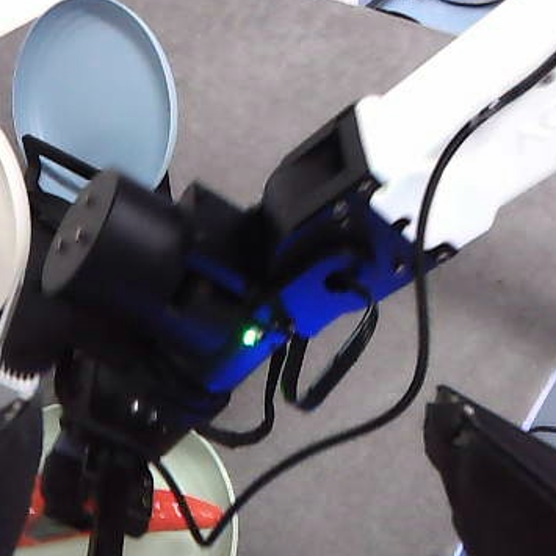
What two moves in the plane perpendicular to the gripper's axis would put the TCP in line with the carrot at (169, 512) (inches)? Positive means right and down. [-1.7, 9.3]
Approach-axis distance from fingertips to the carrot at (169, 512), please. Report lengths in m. 0.261
